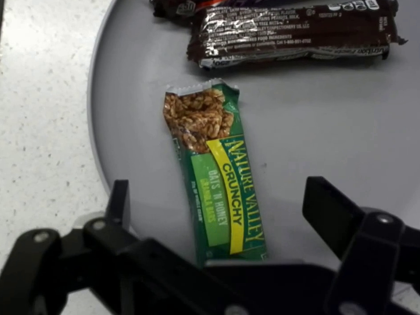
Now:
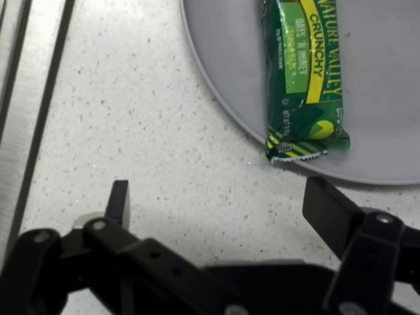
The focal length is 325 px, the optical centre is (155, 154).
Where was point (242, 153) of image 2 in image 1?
hidden
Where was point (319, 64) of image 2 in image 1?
[237, 213]
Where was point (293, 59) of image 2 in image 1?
[211, 211]
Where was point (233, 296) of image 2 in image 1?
on the gripper
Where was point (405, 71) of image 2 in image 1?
hidden
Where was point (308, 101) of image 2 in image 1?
[231, 251]
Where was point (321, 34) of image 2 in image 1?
[236, 183]
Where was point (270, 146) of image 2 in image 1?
hidden
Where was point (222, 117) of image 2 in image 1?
hidden
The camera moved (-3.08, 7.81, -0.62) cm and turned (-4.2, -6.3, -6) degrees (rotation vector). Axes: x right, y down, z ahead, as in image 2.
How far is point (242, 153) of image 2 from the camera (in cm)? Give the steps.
Match in image 1: hidden, so can't triangulate
Estimated depth ≈ 22.7 cm
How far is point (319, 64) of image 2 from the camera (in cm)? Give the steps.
Match in image 1: (237, 213)
Lens distortion: small
With the camera's turn undone = (237, 213) rotated by (4.2, 6.3, 6) degrees = (269, 201)
Shift in y = 201 − 64 = 137 px
Pixels from centre = 201 − 154 = 47 px
Depth = (focal length × move down − pixels from centre × move ahead) ÷ shift = (325 × 7.81 − 47 × (-0.62)) ÷ 137 = (2538.25 − (-29.14)) ÷ 137 = 2567.39 ÷ 137 = 18.7 cm
